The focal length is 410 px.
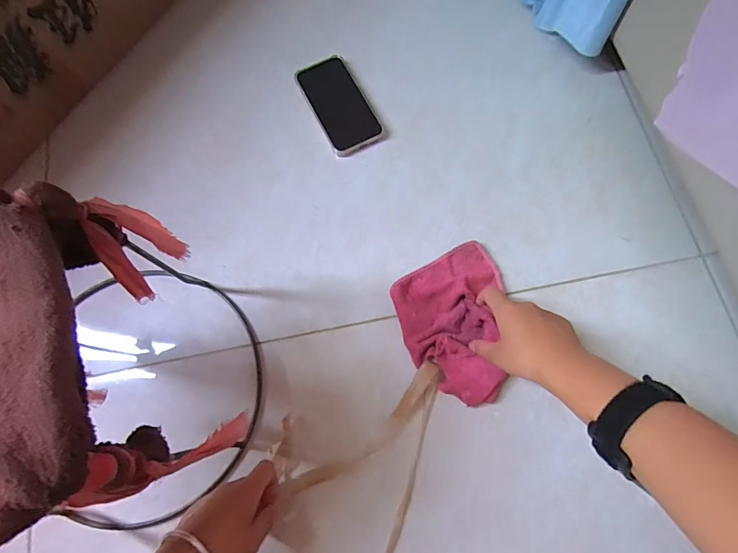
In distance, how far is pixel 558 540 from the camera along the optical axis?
41.7 centimetres

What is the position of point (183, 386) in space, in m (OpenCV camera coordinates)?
(-0.212, 0.127, 0.473)

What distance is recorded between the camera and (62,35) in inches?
20.51

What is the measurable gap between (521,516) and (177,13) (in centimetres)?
79.5

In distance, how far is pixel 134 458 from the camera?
0.843 ft

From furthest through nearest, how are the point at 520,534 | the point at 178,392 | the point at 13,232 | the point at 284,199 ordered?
the point at 284,199, the point at 178,392, the point at 520,534, the point at 13,232

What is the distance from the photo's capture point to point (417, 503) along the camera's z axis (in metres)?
0.430

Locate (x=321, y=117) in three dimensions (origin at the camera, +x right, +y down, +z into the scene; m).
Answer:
(-0.064, -0.216, 0.560)

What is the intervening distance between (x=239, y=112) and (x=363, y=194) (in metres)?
0.221

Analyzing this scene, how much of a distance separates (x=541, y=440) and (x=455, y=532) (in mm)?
131

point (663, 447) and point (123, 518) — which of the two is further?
point (123, 518)

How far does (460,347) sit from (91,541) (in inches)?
17.32

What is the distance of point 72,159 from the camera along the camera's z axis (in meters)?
0.567

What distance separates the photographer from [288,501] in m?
0.433

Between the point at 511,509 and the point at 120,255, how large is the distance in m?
0.439

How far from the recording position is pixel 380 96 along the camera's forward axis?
56.6 cm

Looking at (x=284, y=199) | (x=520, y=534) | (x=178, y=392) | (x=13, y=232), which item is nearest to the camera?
(x=13, y=232)

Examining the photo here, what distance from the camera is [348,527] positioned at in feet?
1.399

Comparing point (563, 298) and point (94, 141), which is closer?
point (563, 298)

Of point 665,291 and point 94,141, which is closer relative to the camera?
point 665,291

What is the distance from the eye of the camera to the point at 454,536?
422mm

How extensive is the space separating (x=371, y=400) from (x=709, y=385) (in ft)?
1.226

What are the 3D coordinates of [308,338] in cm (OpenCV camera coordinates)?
(-7.1, 7.3, 48.6)
